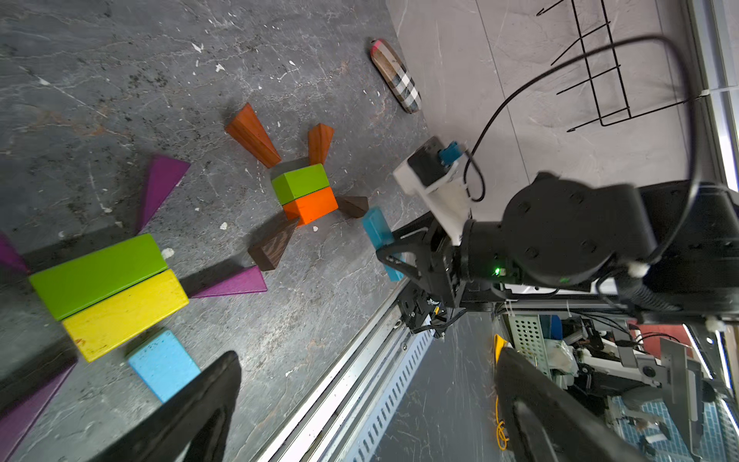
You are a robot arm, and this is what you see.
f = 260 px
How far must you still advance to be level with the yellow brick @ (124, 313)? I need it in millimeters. 66 millimeters
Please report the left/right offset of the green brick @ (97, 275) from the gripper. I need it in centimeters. 17.6 centimeters left
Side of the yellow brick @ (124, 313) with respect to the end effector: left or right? left
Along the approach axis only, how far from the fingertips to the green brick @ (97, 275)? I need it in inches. 2.8 inches
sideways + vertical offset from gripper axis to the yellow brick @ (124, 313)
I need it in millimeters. 164 millimeters left / 43 millimeters down
